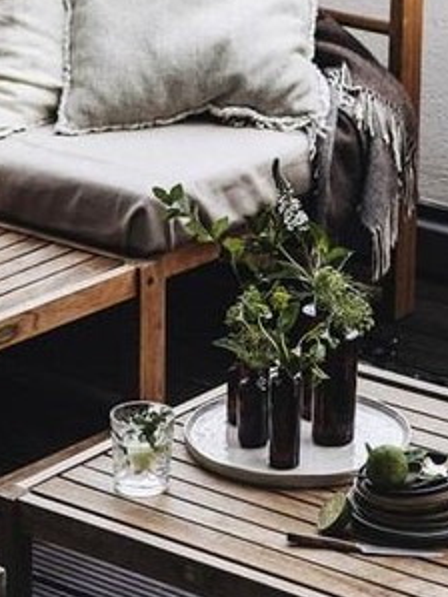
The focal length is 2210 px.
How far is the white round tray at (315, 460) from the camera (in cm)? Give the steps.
Edge pixels: (176, 439), (409, 439)
Actual size: about 30.9 cm
Apparent size = 409 - 176 = 233 px
Distance = focal length * actual size / apparent size = 2210 * 30.9 / 233 = 293.1 cm
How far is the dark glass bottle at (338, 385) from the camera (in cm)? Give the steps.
Edge pixels: (342, 338), (335, 447)
Actual size: about 14.4 cm
Apparent size = sqrt((342 - 335)^2 + (447 - 338)^2) = 109 px
Distance = focal length * actual size / apparent size = 2210 * 14.4 / 109 = 292.0 cm
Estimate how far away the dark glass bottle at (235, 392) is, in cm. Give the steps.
Edge pixels: (237, 364), (230, 426)
Actual size: about 8.2 cm
Apparent size = sqrt((237 - 230)^2 + (426 - 364)^2) = 62 px
Distance = focal length * actual size / apparent size = 2210 * 8.2 / 62 = 292.3 cm
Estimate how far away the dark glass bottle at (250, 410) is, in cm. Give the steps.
Edge pixels: (253, 373), (252, 449)
Actual size: about 10.0 cm
Apparent size = sqrt((253 - 252)^2 + (449 - 373)^2) = 76 px
Distance = focal length * actual size / apparent size = 2210 * 10.0 / 76 = 290.8 cm
